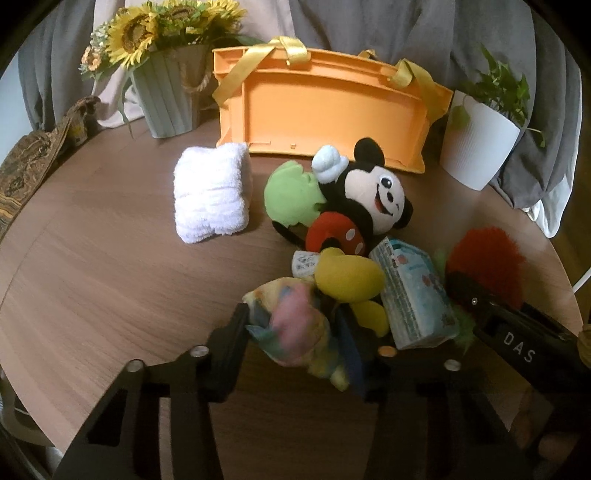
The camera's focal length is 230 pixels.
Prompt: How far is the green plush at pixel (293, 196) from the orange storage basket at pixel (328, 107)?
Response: 13.9 cm

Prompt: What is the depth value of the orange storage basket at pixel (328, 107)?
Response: 21.9 cm

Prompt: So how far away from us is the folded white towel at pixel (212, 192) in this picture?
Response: 14.0 cm

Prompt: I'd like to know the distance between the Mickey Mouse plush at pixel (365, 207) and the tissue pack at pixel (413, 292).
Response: 7.0 cm

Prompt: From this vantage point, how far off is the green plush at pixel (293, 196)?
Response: 16.7 cm

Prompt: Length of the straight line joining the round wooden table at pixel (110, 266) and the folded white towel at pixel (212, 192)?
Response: 11.6 cm

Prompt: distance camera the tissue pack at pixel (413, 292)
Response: 11.2 cm

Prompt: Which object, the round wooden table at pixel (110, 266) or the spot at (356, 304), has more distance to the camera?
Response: the round wooden table at pixel (110, 266)

